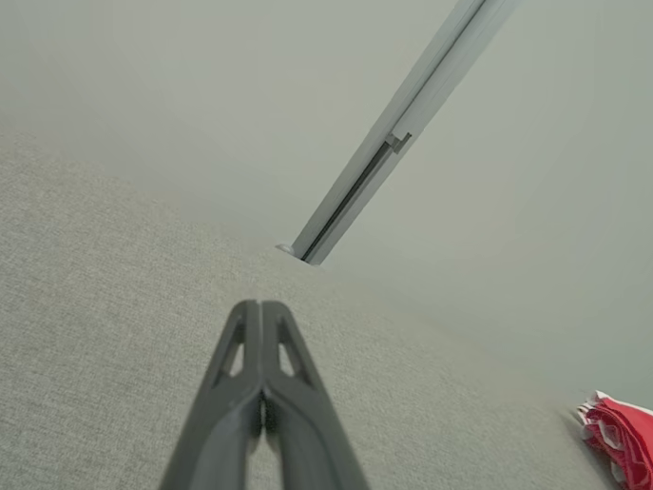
Prompt: Tell me the distance from the viewpoint to the point at (220, 95). [millimetres] Roughly is fine. Leave out the unit.
Response: 707

Prompt: So how far is the point at (399, 389) from the point at (5, 477)? [millimetres] Roughly is fine. Leave out the unit.
Response: 281

Prompt: Find the depth of the point at (357, 268). [millimetres] Roughly is fine. Leave out the unit.
Response: 862

Prompt: Is the point at (518, 350) less than 500 millimetres from the camera?
Response: No.

Prompt: How much distance separates the camera from the point at (5, 477)? [millimetres] Roughly is fine. Leave out the unit.
Response: 160

Prompt: distance the point at (518, 350) and the point at (173, 341)
[millimetres] Roughly is fine. Leave out the unit.
Response: 868

